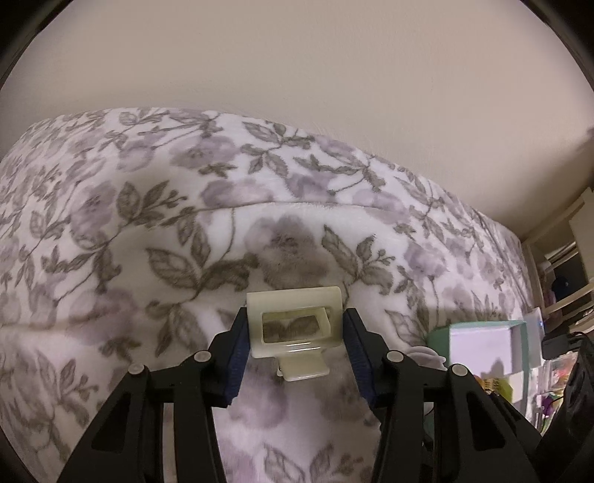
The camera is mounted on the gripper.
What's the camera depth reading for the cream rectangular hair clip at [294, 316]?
around 12.0 cm
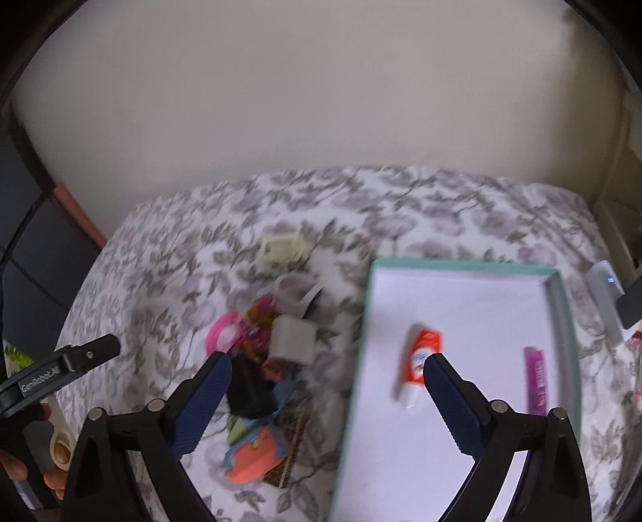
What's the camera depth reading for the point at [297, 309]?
around 24.0 cm
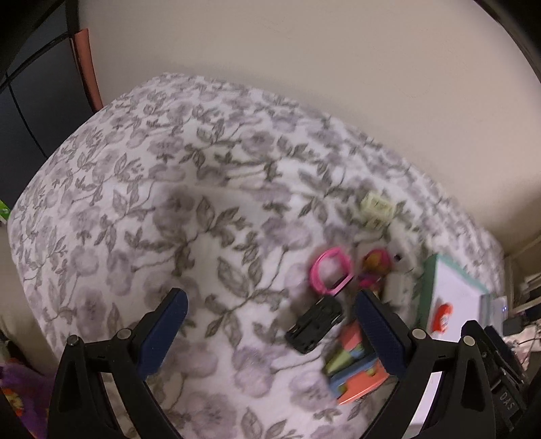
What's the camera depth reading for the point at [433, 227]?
around 31.1 cm
